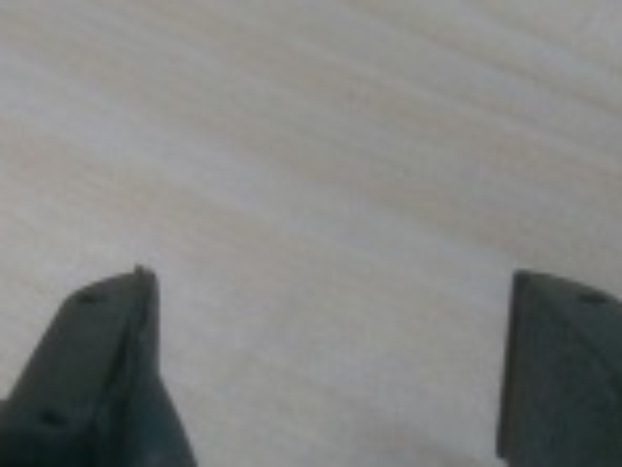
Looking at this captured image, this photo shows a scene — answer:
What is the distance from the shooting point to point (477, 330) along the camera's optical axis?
0.488 feet

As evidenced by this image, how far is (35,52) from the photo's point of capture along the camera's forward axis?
18.1 centimetres

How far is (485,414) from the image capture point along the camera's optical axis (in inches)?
5.63

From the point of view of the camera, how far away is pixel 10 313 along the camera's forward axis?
15.7 cm

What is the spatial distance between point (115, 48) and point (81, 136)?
20 mm

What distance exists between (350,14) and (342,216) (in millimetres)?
43

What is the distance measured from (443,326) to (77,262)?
0.212 feet

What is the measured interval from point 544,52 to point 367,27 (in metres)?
0.032

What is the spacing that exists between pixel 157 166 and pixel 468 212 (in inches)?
2.21

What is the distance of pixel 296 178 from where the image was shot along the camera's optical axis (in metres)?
0.163

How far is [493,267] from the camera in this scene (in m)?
0.154

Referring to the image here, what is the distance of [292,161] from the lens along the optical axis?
164 millimetres

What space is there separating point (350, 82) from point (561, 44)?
38 mm

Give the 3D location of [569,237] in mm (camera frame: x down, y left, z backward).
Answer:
(1, -42, -154)

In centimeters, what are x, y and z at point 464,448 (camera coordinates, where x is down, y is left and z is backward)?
(3.3, -2.3, -14.1)

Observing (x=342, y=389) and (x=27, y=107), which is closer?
(x=342, y=389)

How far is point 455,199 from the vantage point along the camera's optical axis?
0.158 meters

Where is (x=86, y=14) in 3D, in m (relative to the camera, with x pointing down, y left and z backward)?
(-0.044, 0.046, -0.184)

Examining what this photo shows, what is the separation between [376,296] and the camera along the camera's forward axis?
5.97 inches
